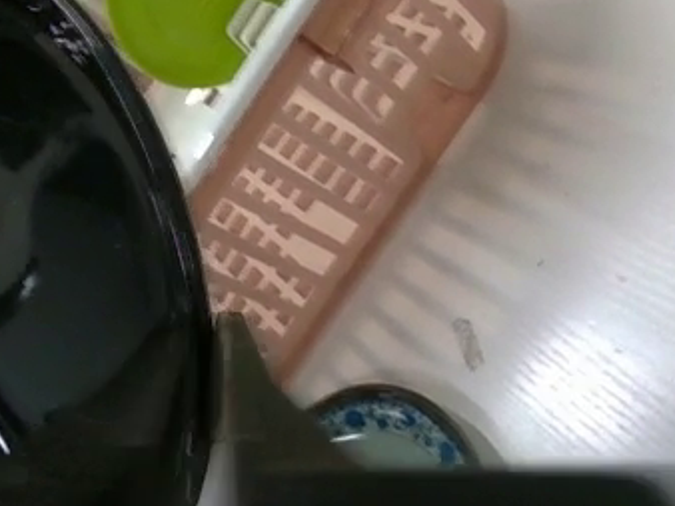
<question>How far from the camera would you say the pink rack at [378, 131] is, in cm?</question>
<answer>42.6</answer>
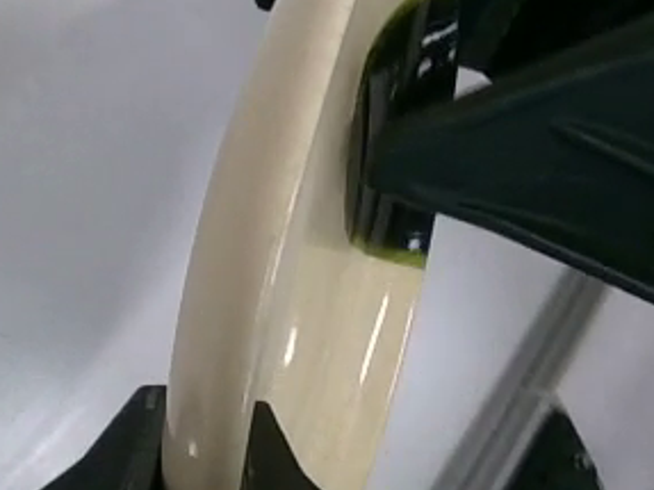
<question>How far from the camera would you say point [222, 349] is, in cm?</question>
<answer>8.7</answer>
